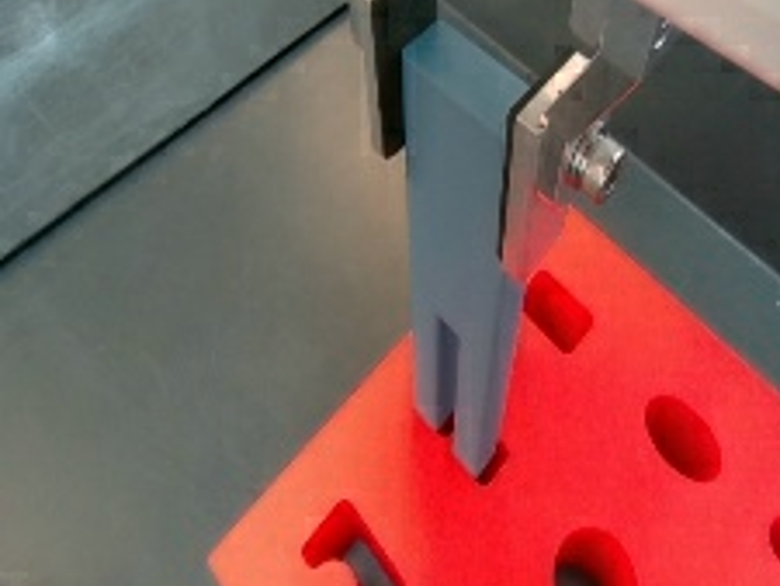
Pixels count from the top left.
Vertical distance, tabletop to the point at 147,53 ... 0.04 m
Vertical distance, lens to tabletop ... 0.28 m
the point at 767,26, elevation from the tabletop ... 0.24 m
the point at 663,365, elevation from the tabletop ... 0.05 m
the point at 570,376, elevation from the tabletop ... 0.05 m
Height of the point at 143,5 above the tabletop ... 0.05 m
